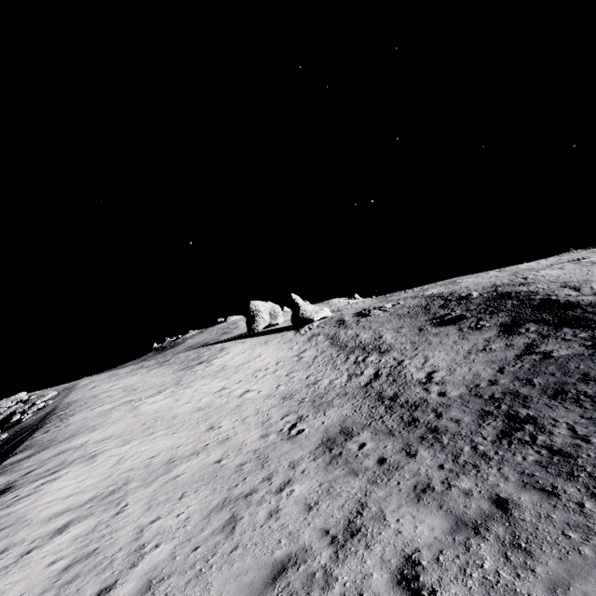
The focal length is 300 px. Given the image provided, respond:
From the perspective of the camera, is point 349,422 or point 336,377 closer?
point 349,422

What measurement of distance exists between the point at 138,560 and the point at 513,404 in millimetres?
14052

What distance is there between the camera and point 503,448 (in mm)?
9203

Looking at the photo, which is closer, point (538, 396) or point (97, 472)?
point (538, 396)

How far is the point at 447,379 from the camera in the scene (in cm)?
1850

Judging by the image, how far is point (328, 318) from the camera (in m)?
51.2

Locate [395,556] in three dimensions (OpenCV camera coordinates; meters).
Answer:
(1.95, 5.17, 5.96)

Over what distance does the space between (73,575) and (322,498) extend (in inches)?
258

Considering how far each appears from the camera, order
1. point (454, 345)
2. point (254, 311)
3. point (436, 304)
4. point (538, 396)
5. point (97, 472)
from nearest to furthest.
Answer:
point (538, 396)
point (97, 472)
point (454, 345)
point (436, 304)
point (254, 311)

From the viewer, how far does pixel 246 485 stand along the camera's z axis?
35.2ft

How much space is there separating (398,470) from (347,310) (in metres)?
46.3

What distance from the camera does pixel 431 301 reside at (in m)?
42.4

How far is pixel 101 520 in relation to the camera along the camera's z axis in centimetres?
996

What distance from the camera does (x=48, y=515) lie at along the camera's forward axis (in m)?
10.8

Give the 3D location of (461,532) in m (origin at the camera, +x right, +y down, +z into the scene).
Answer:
(3.42, 4.90, 6.23)

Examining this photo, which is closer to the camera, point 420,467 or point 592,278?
point 420,467

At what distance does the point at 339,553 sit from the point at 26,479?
16828mm

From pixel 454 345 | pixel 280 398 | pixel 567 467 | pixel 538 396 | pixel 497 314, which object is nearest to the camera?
pixel 567 467

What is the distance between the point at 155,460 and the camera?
48.3ft

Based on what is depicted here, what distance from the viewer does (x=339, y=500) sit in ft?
27.9

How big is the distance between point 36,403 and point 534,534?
44.7 m

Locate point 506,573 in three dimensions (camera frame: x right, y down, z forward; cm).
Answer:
(349, 462, 500)

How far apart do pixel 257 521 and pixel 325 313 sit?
141ft
